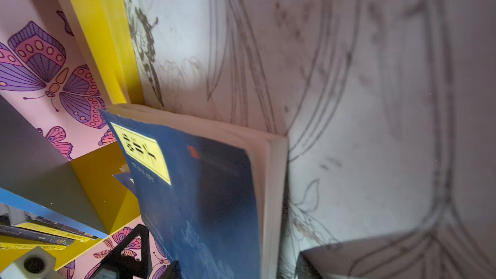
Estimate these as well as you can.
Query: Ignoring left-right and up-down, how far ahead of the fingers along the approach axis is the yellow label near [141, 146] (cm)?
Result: 6.4 centimetres.
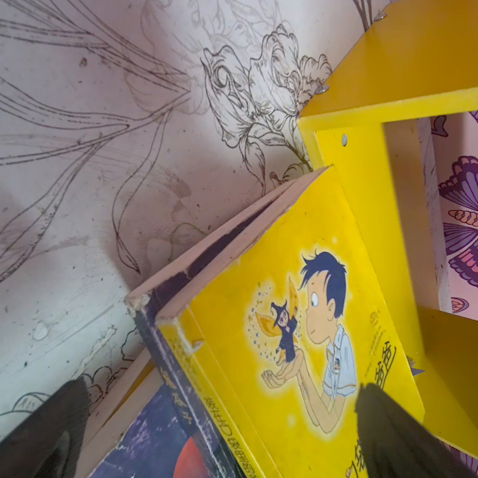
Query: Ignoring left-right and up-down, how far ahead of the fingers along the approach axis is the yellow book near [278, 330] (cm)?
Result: 5.3 centimetres.
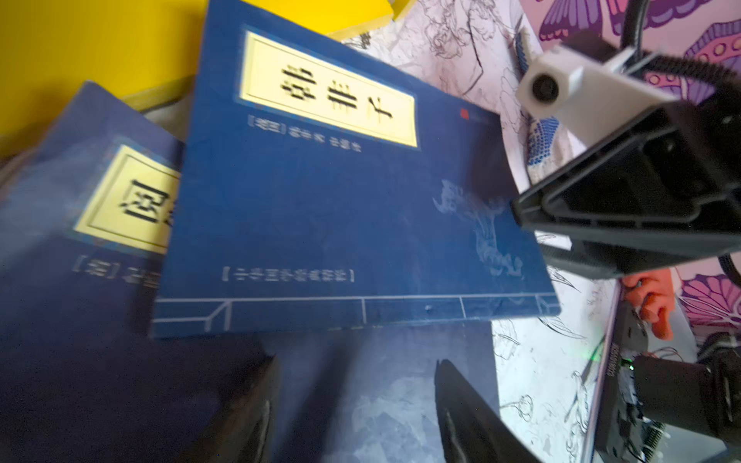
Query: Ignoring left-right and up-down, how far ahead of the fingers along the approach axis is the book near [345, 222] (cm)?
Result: 4.1 centimetres.
